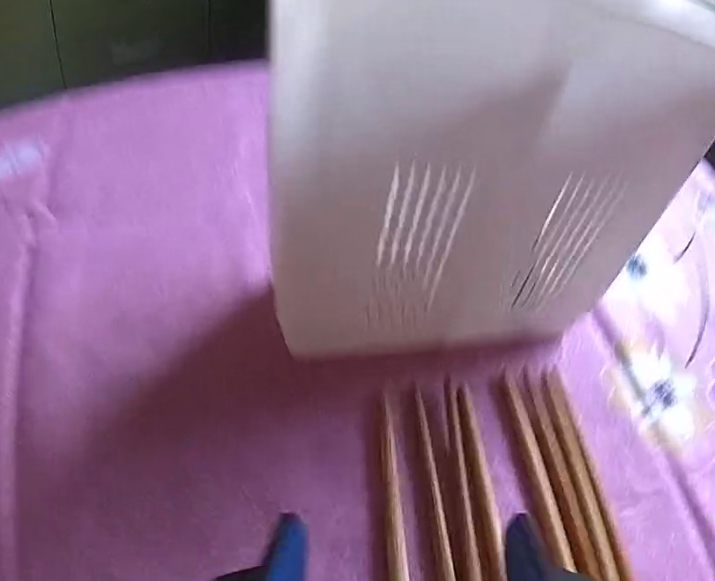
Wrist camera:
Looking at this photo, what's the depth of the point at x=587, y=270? About 19.7 cm
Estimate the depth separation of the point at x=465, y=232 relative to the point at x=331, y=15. About 6.4 cm
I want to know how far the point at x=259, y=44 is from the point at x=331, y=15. About 180.9 cm
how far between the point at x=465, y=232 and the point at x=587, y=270 About 6.1 cm
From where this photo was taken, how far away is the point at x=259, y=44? About 170.0 cm
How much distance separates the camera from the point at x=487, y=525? About 18.0 cm
